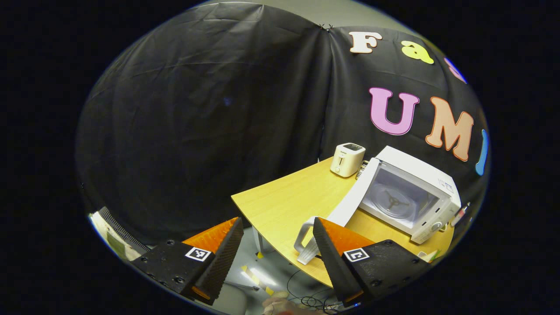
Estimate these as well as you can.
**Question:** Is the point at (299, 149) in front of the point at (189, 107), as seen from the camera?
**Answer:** no

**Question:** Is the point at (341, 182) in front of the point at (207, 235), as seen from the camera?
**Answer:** no

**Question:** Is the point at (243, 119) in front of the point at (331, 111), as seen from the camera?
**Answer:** yes

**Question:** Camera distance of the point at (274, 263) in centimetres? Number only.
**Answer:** 73.2

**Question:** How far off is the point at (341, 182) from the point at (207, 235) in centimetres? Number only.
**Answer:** 67.9

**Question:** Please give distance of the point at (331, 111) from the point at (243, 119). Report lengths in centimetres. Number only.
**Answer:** 61.8

